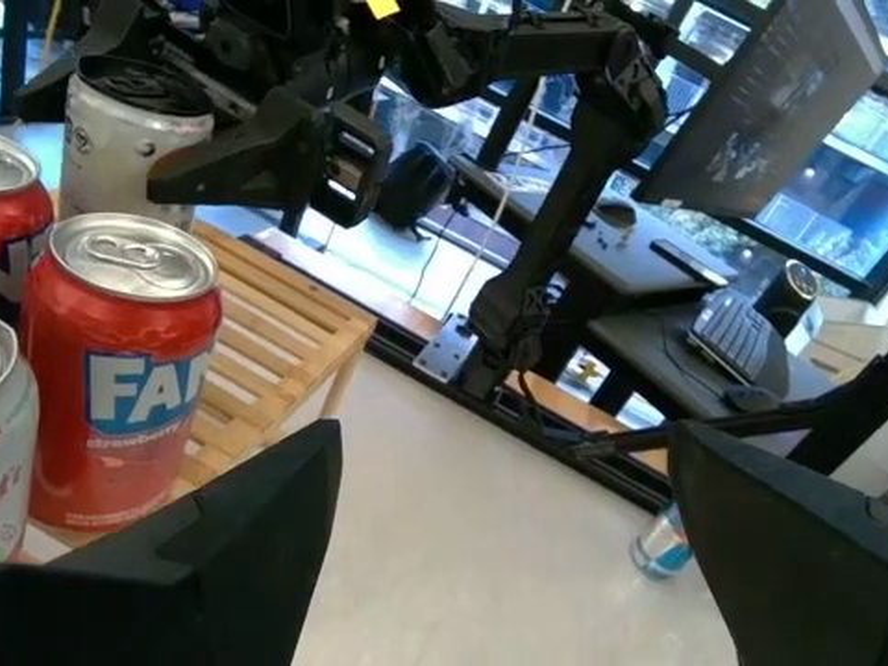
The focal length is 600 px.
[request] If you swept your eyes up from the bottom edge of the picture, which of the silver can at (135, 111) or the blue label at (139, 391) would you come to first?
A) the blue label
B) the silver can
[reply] A) the blue label
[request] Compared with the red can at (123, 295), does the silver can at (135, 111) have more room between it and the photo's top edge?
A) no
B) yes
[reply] A) no
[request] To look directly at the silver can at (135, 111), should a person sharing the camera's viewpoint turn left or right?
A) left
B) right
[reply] A) left
